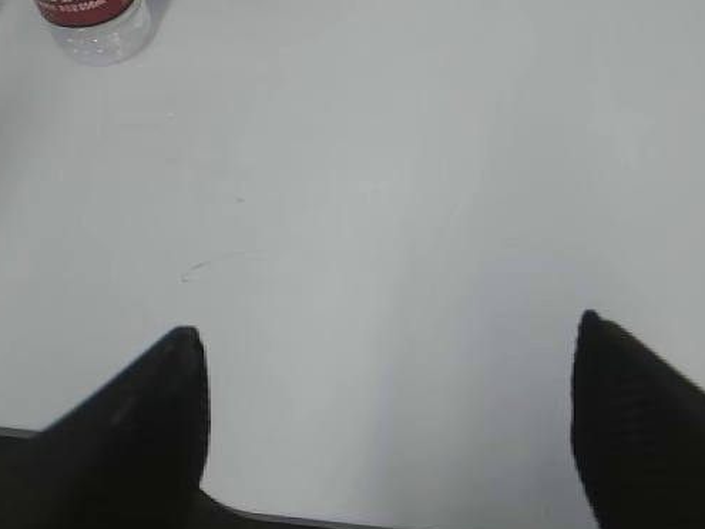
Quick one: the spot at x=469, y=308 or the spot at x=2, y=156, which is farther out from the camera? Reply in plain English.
The more distant is the spot at x=2, y=156.
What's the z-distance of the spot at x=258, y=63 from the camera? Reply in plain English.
It's roughly 45.4cm from the lens.
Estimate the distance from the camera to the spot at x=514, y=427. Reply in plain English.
Maybe 31.9cm.
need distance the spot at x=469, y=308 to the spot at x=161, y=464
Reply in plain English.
It comes to 26.3cm.
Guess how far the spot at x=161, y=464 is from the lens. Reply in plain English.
Roughly 10.2cm.
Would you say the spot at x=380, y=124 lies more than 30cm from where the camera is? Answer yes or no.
Yes.
